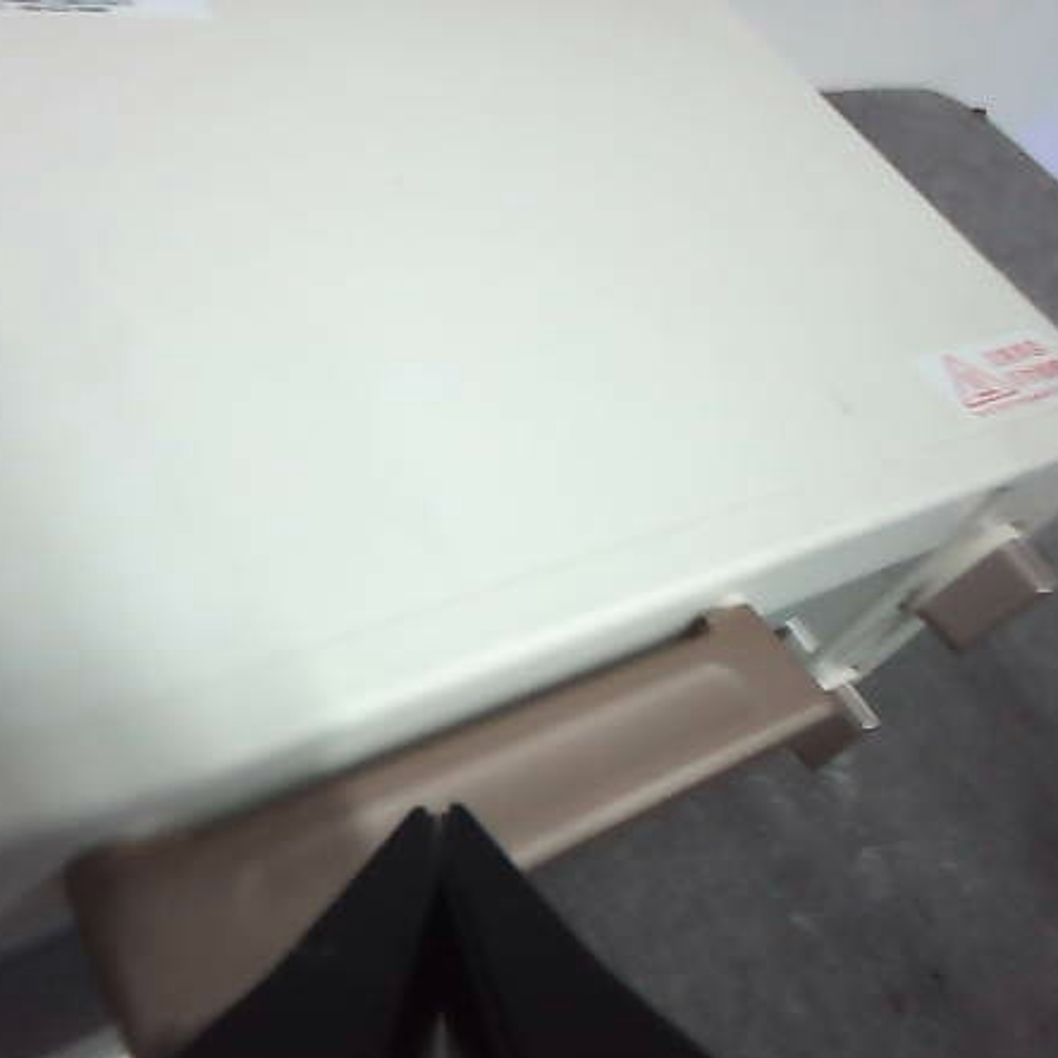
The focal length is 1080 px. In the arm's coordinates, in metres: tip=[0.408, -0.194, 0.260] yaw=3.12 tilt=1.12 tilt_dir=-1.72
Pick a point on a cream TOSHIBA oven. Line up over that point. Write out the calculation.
Cream TOSHIBA oven: pixel (213, 404)
Where the gripper would land: (404, 922)
Gap right in the picture: about -0.037 m
Gap up in the picture: about 0.084 m
Picture right, in the arm's axes = (cos(yaw), sin(yaw)) = (cos(3.12), sin(3.12)) = (-1.000, 0.022)
Picture up, in the arm's axes = (-sin(yaw), cos(yaw)) = (-0.022, -1.000)
Move = gap right * picture right + gap up * picture up = -0.037 * (-1.000, 0.022) + 0.084 * (-0.022, -1.000) = (0.035, -0.085) m
Goal = tip + move = (0.408, -0.194) + (0.035, -0.085) = (0.443, -0.279) m
Length of the move = sqrt(0.035^2 + (-0.085)^2) = 0.092 m
Lined up before the move (within 0.02 m)? 0.092 >= 0.02, so no
